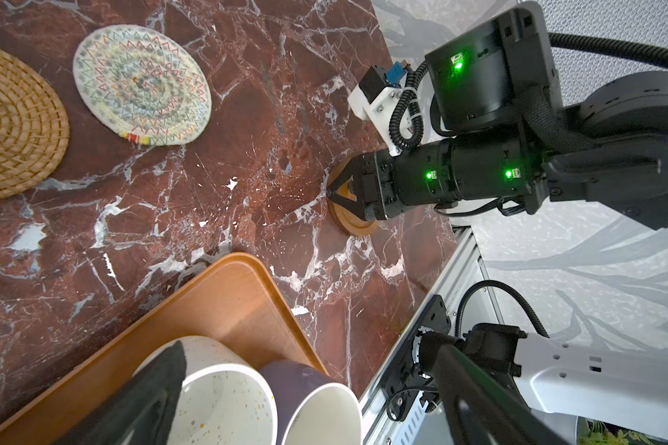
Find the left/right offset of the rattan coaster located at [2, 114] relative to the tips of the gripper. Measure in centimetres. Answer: Roughly 21 centimetres to the left.
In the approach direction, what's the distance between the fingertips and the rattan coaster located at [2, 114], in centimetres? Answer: Estimated 13 centimetres.
